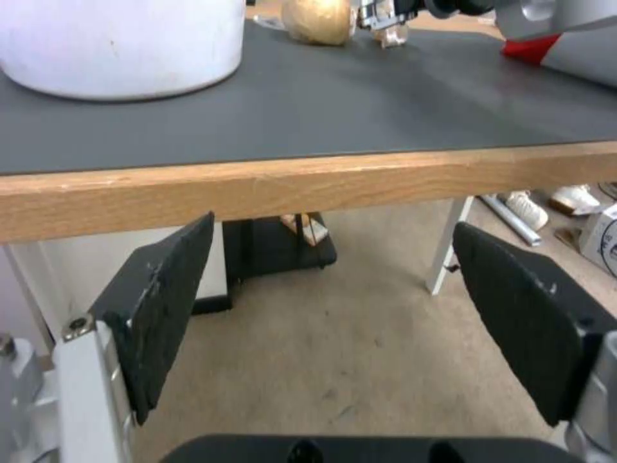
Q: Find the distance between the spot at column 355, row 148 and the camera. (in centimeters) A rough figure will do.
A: 20 centimeters
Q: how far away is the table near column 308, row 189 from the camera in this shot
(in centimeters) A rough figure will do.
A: 18 centimeters
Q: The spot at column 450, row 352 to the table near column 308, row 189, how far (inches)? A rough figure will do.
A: 41 inches
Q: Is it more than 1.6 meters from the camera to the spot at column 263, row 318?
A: No
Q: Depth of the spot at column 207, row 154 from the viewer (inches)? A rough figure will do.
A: 7 inches
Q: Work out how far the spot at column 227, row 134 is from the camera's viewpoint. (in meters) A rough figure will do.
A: 0.20 meters
